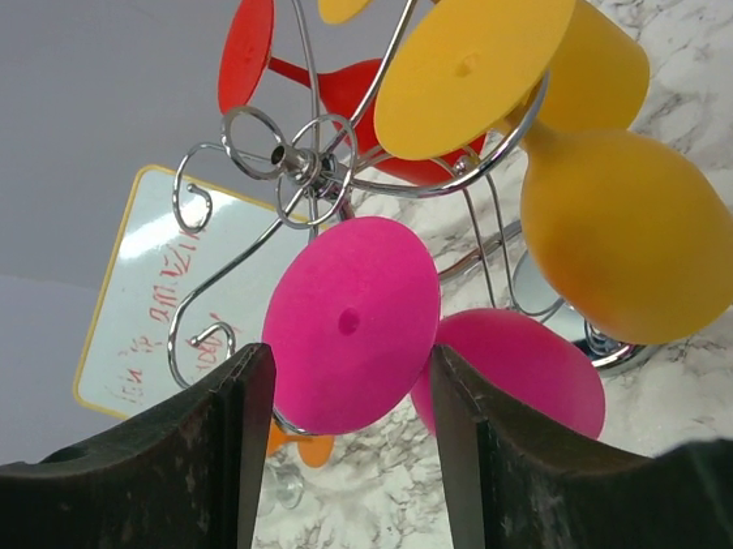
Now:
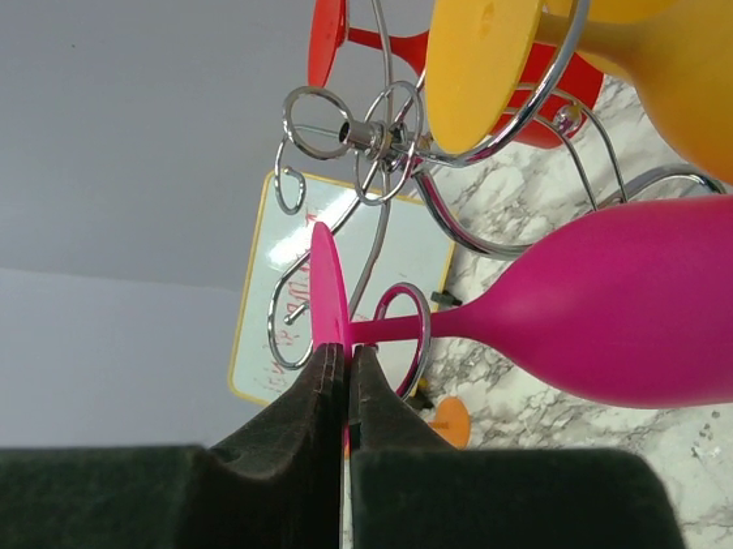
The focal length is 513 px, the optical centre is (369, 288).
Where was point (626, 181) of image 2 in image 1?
[490, 223]
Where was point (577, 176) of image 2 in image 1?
[448, 213]
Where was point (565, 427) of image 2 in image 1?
[424, 441]
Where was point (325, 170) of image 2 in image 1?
[203, 173]
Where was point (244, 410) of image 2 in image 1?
[86, 420]
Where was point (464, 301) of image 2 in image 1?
hidden
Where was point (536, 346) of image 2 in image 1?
moved
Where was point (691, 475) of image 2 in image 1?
hidden
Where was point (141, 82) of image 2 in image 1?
out of view
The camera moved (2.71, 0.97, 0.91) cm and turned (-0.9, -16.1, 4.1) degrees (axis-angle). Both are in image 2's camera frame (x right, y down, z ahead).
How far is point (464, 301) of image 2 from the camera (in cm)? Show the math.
In image 1: hidden, so can't triangulate
Estimated depth ≈ 68.4 cm
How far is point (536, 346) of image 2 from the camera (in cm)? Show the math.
In image 1: it moved, so can't triangulate
Estimated depth ≈ 14.8 cm
